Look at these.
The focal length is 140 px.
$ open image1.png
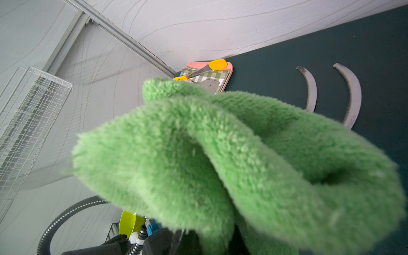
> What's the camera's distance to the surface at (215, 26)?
The image puts the surface at (215, 26) at a depth of 17.4 inches.
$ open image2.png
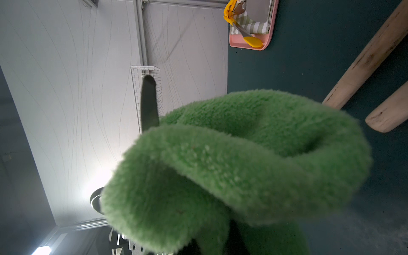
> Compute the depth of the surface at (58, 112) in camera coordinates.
In this image, the depth of the surface at (58, 112) is roughly 25.3 inches.
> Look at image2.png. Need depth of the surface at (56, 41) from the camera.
The surface at (56, 41) has a depth from the camera of 22.8 inches.
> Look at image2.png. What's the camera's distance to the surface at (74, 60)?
The depth of the surface at (74, 60) is 23.8 inches.
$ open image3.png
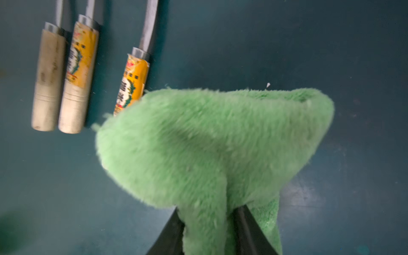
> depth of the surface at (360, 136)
The distance between the lens and the surface at (360, 136) is 4.7 inches.
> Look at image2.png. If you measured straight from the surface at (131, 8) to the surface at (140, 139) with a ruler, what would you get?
In the real scene, the surface at (131, 8) and the surface at (140, 139) are separated by 29.7 inches, point to point.
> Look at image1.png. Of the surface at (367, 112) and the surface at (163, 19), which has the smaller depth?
Measured from the camera, the closer of the surface at (367, 112) and the surface at (163, 19) is the surface at (367, 112).
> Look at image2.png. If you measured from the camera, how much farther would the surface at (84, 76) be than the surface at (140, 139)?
The depth offset of the surface at (84, 76) relative to the surface at (140, 139) is 22.2 inches.
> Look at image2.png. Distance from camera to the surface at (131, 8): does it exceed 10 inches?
yes
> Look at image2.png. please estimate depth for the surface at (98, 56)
By my estimate, the surface at (98, 56) is 24.2 inches from the camera.
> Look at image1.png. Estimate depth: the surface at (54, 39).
The distance from the camera to the surface at (54, 39) is 18.6 inches.
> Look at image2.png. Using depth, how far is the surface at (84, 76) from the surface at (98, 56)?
The surface at (84, 76) and the surface at (98, 56) are 4.1 inches apart.
